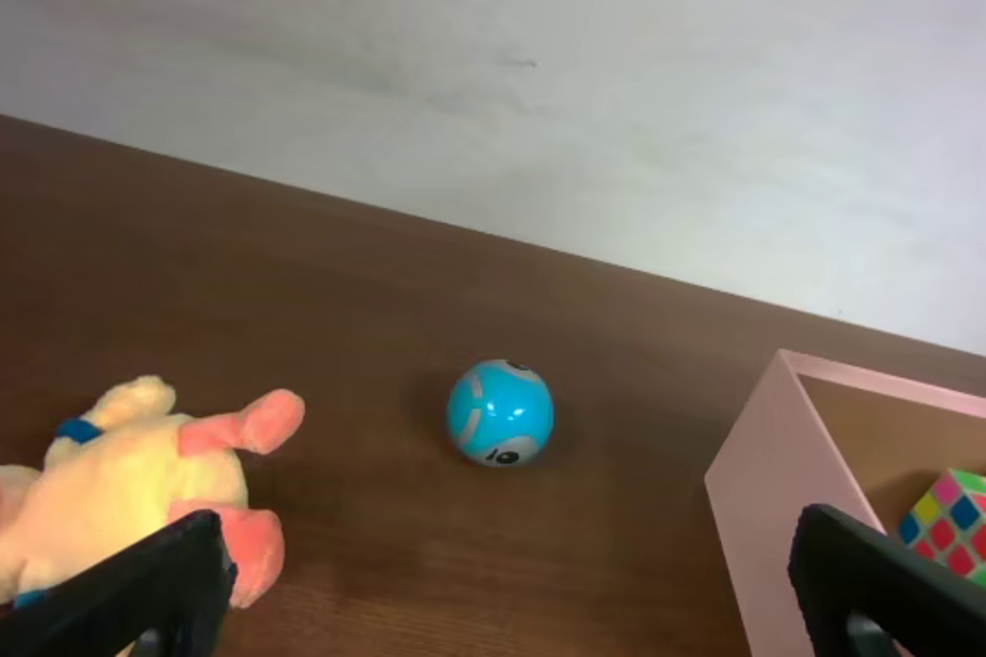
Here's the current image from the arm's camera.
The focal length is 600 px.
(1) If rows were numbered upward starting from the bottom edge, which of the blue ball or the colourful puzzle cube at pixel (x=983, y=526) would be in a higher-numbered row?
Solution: the blue ball
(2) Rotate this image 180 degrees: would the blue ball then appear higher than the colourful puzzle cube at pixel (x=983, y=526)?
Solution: no
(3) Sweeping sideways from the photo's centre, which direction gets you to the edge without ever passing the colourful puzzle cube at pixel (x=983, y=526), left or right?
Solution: left
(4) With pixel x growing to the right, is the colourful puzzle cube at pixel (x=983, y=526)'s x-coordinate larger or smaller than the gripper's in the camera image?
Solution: larger
